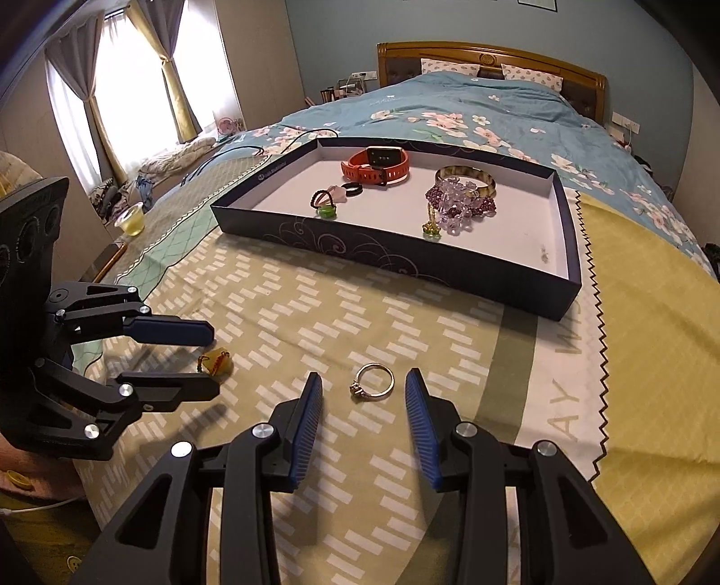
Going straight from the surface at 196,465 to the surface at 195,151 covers 2.41 m.
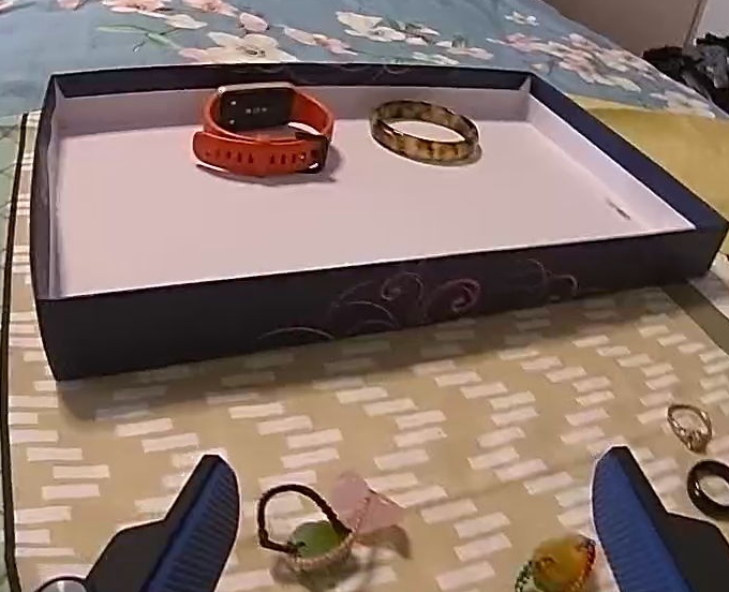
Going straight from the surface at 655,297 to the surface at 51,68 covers 0.50 m.
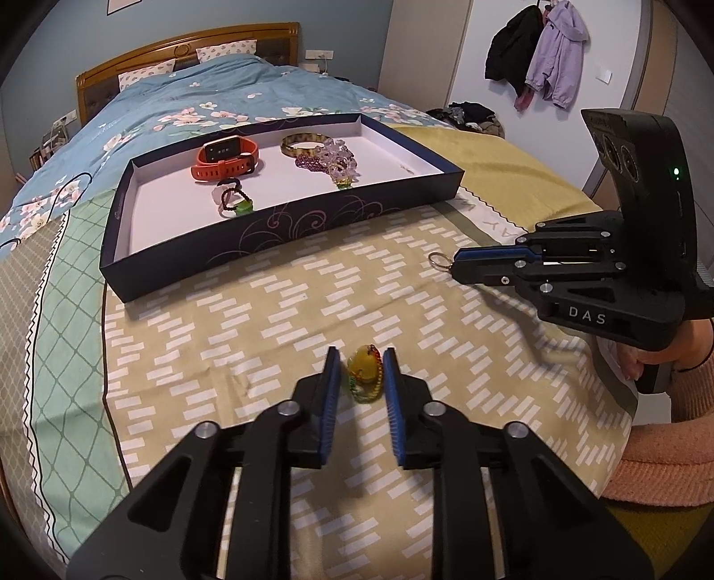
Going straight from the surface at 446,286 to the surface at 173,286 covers 0.18 m.
